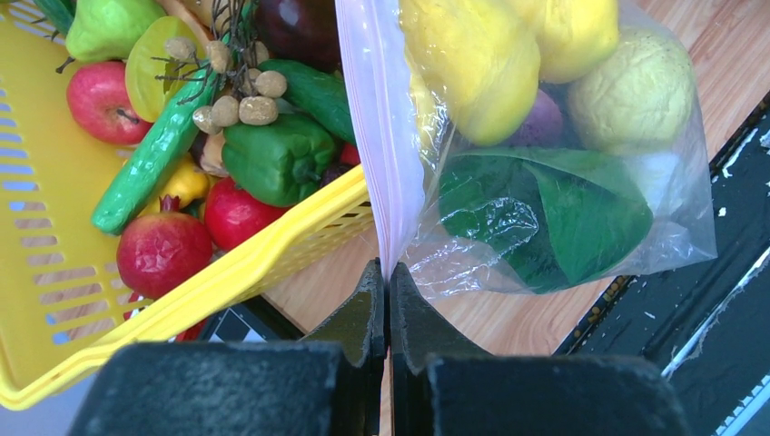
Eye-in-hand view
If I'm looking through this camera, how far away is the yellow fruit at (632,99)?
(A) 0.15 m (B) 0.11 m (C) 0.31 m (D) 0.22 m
(D)

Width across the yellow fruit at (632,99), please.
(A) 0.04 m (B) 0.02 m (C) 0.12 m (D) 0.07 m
(D)

